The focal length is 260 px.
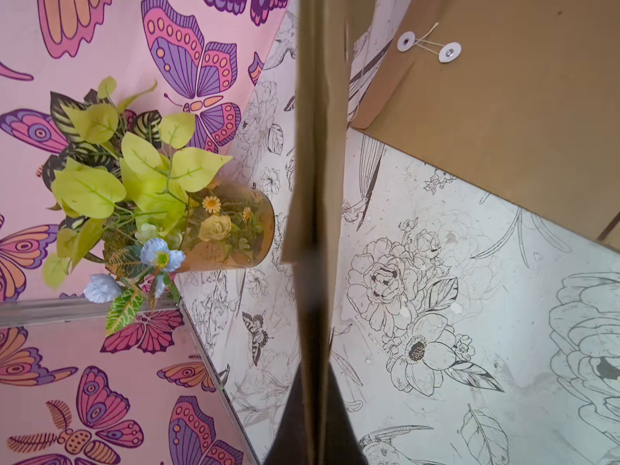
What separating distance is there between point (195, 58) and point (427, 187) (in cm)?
47.0

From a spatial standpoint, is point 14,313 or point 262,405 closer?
point 262,405

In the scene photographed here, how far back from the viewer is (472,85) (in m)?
0.29

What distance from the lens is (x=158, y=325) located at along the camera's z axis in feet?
2.14

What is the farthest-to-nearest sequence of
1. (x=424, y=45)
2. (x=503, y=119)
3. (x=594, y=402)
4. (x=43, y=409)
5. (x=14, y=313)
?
(x=14, y=313) > (x=43, y=409) > (x=424, y=45) > (x=503, y=119) > (x=594, y=402)

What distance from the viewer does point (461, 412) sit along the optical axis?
10.70 inches

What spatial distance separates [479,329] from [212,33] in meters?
0.60

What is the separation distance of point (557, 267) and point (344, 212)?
23.9cm

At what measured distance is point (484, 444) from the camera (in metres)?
0.26

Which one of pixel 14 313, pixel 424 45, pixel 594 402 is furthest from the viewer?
pixel 14 313

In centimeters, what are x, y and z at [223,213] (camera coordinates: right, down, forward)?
(-12.8, -2.7, 39.1)

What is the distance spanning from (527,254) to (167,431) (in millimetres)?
614

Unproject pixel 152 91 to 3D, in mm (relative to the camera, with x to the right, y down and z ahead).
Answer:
(-283, -238, 475)

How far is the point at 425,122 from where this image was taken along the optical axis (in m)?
0.32

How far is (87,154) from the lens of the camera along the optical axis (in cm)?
36.1

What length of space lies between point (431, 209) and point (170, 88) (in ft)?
1.63

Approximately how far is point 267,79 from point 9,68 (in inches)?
14.66

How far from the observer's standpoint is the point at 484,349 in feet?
0.87

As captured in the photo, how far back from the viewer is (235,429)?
0.51 metres

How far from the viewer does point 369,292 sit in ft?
1.14

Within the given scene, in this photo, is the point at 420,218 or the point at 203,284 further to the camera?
the point at 203,284

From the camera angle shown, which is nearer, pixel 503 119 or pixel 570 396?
pixel 570 396

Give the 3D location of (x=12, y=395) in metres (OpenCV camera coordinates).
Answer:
(-0.463, 0.239, 0.422)
